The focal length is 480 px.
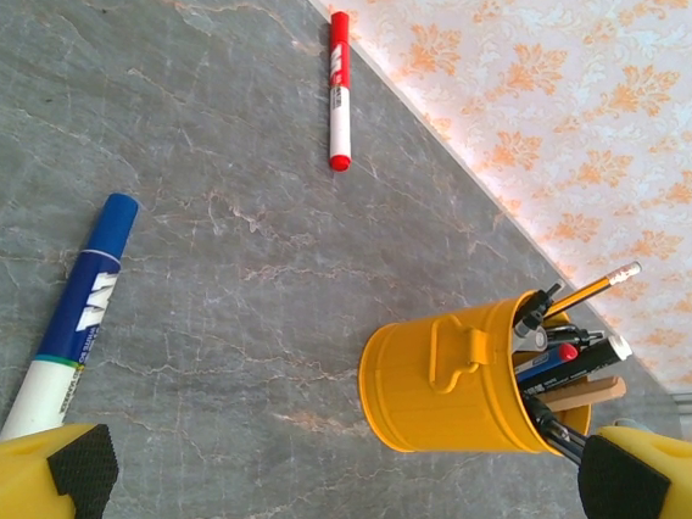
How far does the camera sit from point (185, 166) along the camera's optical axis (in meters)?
0.278

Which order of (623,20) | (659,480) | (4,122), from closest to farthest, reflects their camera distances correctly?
(659,480) → (4,122) → (623,20)

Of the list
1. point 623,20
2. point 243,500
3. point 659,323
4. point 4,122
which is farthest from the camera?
point 659,323

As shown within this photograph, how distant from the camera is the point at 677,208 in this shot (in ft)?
1.727

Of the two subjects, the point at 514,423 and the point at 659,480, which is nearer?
the point at 659,480

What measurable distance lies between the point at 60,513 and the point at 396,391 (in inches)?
9.28

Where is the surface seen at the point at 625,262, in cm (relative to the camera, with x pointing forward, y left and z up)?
(61.2, -35.8, -0.4)

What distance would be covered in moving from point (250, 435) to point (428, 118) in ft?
1.224

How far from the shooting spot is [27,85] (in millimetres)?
230

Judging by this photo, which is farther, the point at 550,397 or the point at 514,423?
the point at 550,397

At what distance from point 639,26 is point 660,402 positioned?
23.49 inches

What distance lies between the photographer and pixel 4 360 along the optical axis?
0.194 meters

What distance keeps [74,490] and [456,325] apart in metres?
0.221

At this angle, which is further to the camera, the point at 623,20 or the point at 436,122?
the point at 436,122

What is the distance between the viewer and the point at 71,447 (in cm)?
8.1

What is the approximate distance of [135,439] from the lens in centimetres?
21.9

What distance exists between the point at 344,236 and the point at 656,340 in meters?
0.621

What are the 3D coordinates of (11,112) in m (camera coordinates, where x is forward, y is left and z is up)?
(0.222, 0.156, 0.069)

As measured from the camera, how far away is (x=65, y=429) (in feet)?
0.285

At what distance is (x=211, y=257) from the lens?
27.3 centimetres

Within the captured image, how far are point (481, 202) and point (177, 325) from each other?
14.33 inches

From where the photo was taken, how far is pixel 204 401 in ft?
0.810

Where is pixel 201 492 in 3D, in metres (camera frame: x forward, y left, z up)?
(0.233, 0.072, -0.116)
